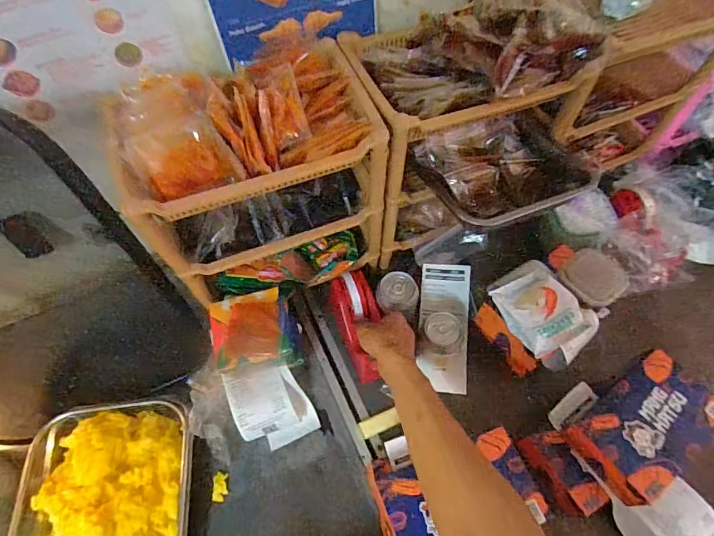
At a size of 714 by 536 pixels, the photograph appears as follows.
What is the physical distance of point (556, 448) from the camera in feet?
1.915

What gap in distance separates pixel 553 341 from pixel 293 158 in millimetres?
402

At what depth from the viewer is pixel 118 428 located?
0.591 m

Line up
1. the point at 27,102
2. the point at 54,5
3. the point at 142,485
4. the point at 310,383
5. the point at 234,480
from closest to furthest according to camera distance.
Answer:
1. the point at 54,5
2. the point at 27,102
3. the point at 142,485
4. the point at 234,480
5. the point at 310,383

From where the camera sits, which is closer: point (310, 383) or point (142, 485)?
point (142, 485)

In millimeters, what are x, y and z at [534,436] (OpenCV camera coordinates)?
(245, 232, 603)

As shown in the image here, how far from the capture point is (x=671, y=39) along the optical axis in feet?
2.195

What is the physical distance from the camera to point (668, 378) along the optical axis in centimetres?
57.3

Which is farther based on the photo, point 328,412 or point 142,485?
point 328,412

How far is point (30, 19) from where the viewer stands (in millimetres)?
437

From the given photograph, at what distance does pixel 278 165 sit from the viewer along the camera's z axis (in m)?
0.466

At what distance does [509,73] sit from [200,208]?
15.26 inches

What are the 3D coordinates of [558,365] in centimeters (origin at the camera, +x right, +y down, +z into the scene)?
(28.4, 13.7, 61.8)

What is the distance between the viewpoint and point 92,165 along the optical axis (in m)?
0.532

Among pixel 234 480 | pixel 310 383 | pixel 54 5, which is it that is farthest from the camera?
pixel 310 383

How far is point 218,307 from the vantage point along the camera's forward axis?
0.597 m

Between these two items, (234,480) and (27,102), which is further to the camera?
(234,480)

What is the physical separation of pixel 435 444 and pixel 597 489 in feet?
0.934

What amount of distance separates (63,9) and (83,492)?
0.540 metres

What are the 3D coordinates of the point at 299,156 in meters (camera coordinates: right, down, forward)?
(-0.061, -0.119, 0.469)

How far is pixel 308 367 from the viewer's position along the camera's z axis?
2.222ft

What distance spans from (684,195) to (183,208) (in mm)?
844

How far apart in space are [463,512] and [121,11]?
1.930 ft
